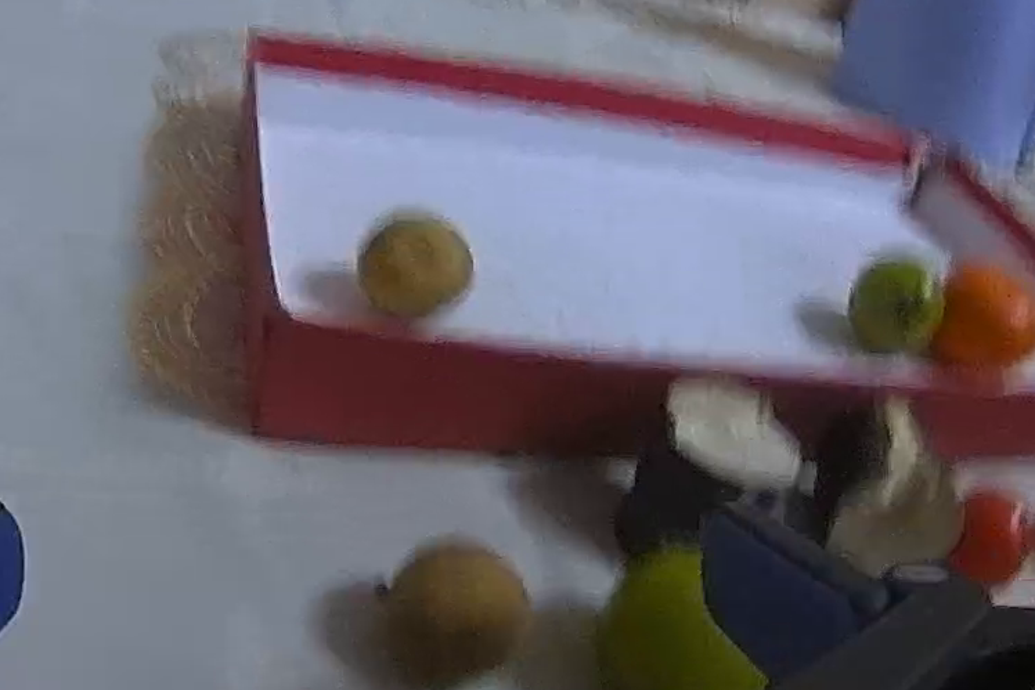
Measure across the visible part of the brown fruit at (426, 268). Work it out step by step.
Actual size ≈ 3.1 cm
Endpoints: (354, 268), (473, 268)
Apparent size = 473 - 354 = 119 px
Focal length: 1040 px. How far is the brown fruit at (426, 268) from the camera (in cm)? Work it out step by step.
Depth = focal length * actual size / apparent size = 1040 * 3.1 / 119 = 27.1 cm
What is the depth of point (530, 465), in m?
0.236
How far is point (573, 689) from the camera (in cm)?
17.8
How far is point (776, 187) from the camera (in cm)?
42.0
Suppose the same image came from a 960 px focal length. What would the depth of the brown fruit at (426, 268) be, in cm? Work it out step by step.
Depth = focal length * actual size / apparent size = 960 * 3.1 / 119 = 25.0 cm
